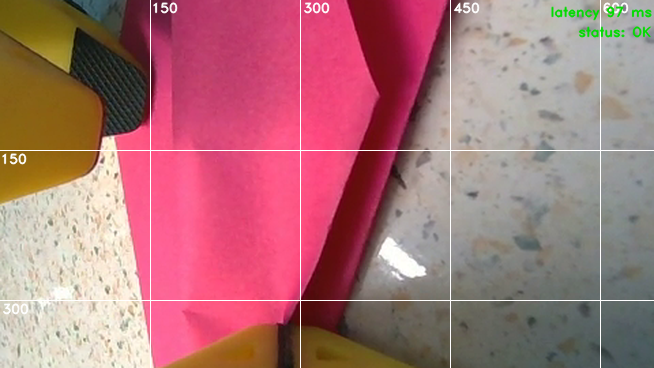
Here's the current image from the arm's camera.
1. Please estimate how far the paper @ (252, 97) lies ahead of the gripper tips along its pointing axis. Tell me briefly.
Roughly 1.7 centimetres ahead of the tips.
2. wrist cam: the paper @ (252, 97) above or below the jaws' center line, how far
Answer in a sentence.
Moving 4.1 centimetres up aligns it.
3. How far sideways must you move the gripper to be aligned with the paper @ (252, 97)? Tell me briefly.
Around 0.6 centimetres to the left.
